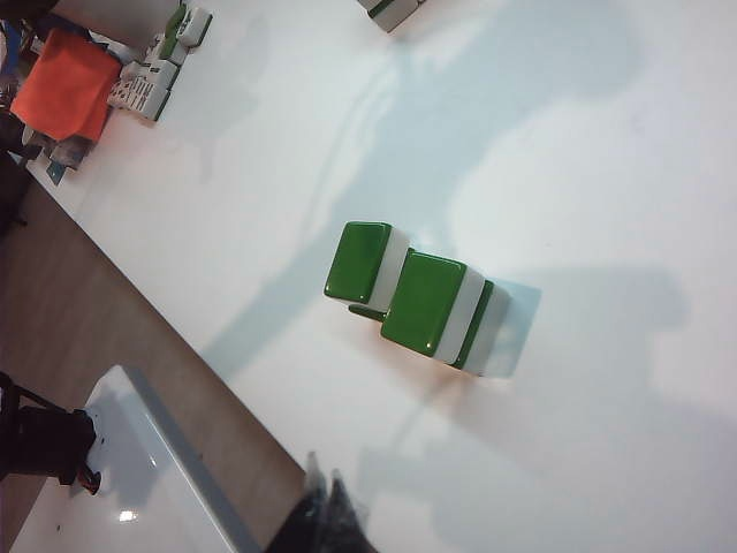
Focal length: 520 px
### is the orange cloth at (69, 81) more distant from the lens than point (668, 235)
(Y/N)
Y.

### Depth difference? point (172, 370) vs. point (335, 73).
1.412 meters.

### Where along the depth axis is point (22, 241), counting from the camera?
3.893 meters.

